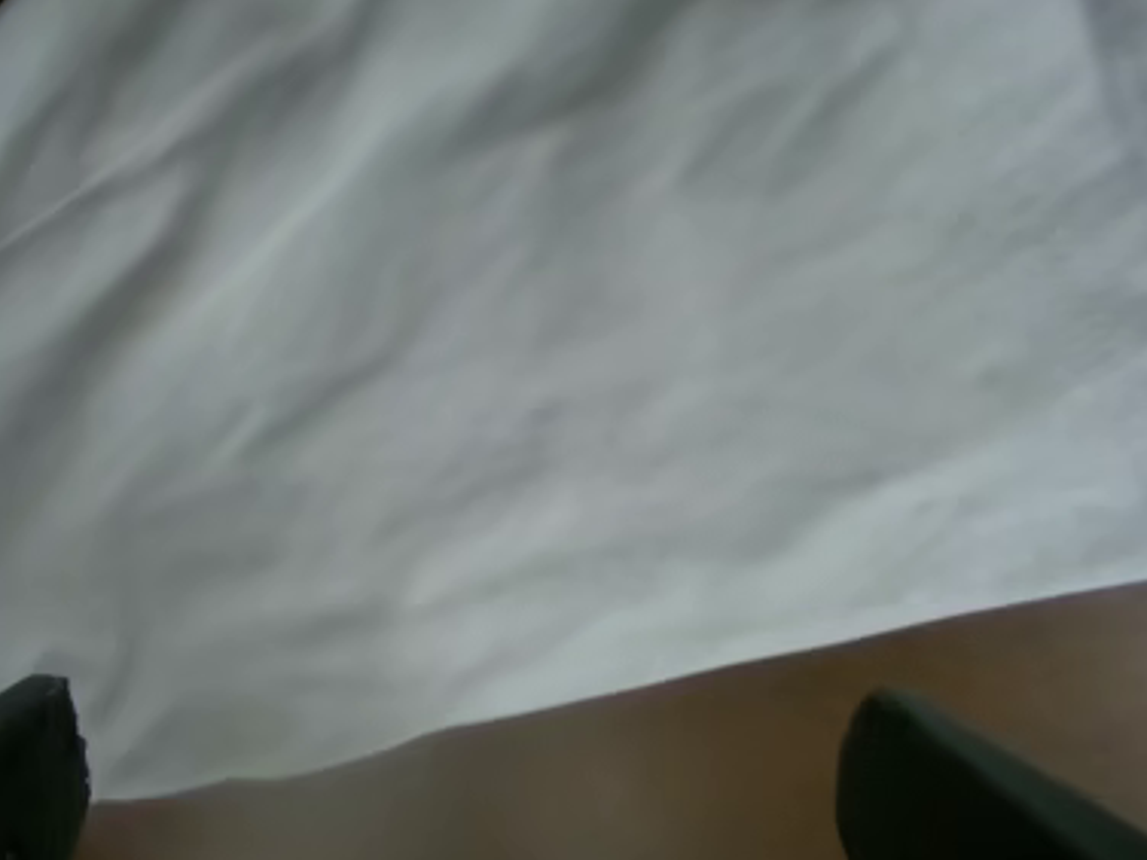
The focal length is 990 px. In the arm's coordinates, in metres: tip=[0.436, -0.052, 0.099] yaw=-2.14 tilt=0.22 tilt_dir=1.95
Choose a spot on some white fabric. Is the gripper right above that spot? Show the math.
White fabric: pixel (587, 260)
Going straight down, the gripper lands at: (539, 236)
Error right in the picture: about 0.009 m
Error up in the picture: about -0.004 m
Picture right, in the arm's axes = (cos(yaw), sin(yaw)) = (cos(-2.14), sin(-2.14)) = (-0.539, -0.842)
Picture up, in the arm's axes = (-sin(yaw), cos(yaw)) = (0.842, -0.539)
Move = error right * picture right + error up * picture up = 0.009 * (-0.539, -0.842) + (-0.004) * (0.842, -0.539) = (-0.008, -0.005) m
Target = tip + move = (0.436, -0.052) + (-0.008, -0.005) = (0.428, -0.057) m
Distance to move = sqrt((-0.008)^2 + (-0.005)^2) = 0.009 m
Lined up (within 0.02 m)? 0.009 < 0.02, so yes
